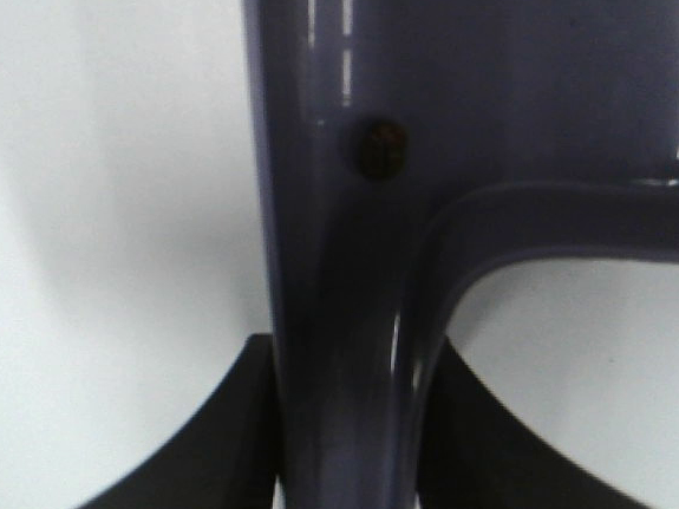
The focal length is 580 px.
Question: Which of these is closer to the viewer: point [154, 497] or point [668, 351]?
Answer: Point [154, 497].

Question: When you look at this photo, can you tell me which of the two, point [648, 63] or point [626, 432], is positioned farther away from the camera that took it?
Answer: Point [626, 432].

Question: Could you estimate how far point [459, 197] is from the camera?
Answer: 111 millimetres.

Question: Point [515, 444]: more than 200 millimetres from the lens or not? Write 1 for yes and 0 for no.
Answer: 0

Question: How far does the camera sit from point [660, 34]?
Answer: 97 millimetres.

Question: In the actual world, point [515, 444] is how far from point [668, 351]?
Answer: 65 millimetres.

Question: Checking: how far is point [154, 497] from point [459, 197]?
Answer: 72 millimetres.

